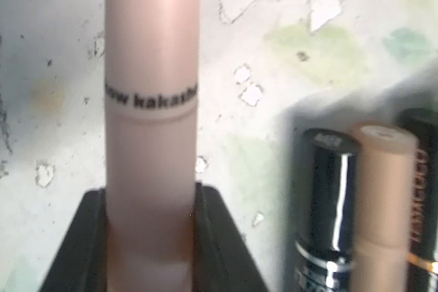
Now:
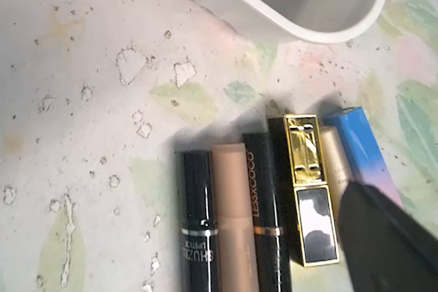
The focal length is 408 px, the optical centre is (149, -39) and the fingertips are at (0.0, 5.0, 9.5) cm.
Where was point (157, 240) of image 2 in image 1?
[255, 244]
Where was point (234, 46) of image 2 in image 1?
out of view
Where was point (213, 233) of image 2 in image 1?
[348, 267]
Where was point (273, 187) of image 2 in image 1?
out of view
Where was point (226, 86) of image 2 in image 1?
[388, 35]
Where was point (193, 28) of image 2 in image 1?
out of view
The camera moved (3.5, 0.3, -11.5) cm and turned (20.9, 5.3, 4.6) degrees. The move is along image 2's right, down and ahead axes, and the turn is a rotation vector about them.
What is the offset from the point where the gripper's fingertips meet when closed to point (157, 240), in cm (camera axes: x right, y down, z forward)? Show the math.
In image 1: (255, 244)
Lens distortion: small
Corrected for the turn = (255, 244) rotated by (-20.9, -5.3, -4.6) degrees = (291, 527)
Parallax in y = 527 − 240 = 287 px
Pixels from centre = 527 − (-39) = 566 px
Depth = (focal length × move down − pixels from centre × move ahead) ÷ parallax = (408 × 0.3 − 566 × (-11.5)) ÷ 287 = (122.4 − (-6509)) ÷ 287 = 6631.4 ÷ 287 = 23.1 cm
Right of the camera ≈ 0.5 cm
Down from the camera ≈ 14.7 cm
Offset = (right, down, depth) − fingertips = (0.5, 14.7, 23.1) − (0.0, 5.0, 9.5) = (0.5, 9.7, 13.6) cm
Between the fingers? no
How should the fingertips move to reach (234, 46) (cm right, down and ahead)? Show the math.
In image 1: out of view, so can't triangulate
Estimated depth ≈ 27.7 cm
Right of the camera ≈ 5.8 cm
Down from the camera ≈ 5.4 cm
Offset = (right, down, depth) − fingertips = (5.8, 5.4, 27.7) − (0.0, 5.0, 9.5) = (5.8, 0.4, 18.2) cm
Between the fingers? no
